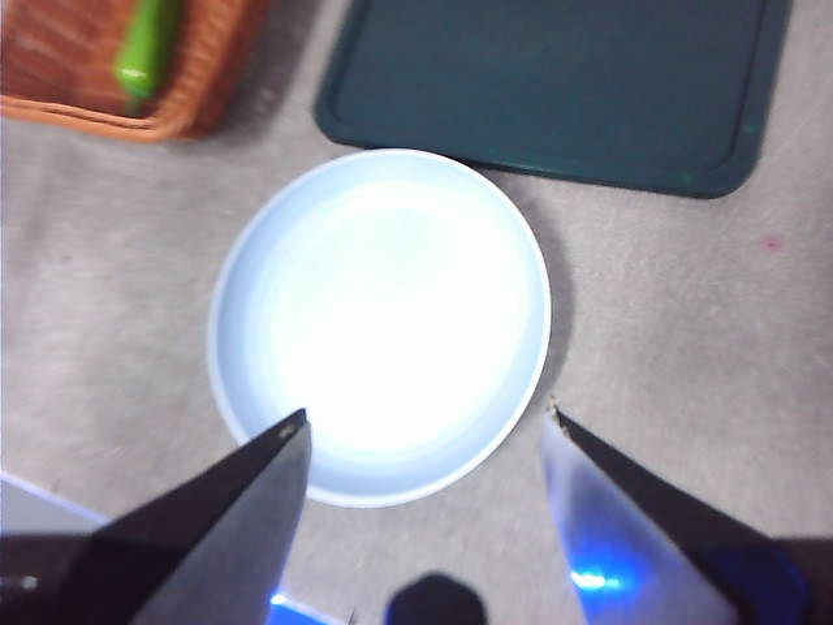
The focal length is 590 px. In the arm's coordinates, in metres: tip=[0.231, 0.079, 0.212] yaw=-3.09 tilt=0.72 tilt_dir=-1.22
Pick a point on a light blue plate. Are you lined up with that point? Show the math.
Light blue plate: at (378, 320)
Where the gripper would land if it went straight down: (519, 482)
Error right in the picture ≈ -0.078 m
Error up in the picture ≈ 0.090 m
Picture right, in the arm's axes = (cos(yaw), sin(yaw)) = (cos(-3.09), sin(-3.09)) = (-0.999, -0.052)
Picture up, in the arm's axes = (-sin(yaw), cos(yaw)) = (0.052, -0.999)
Move = error right * picture right + error up * picture up = -0.078 * (-0.999, -0.052) + 0.090 * (0.052, -0.999) = (0.083, -0.086) m
New position = tip + move = (0.231, 0.079) + (0.083, -0.086) = (0.314, -0.007) m
Distance to move = sqrt(0.083^2 + (-0.086)^2) = 0.120 m
Lined up (within 0.02 m)? 0.120 >= 0.02, so no
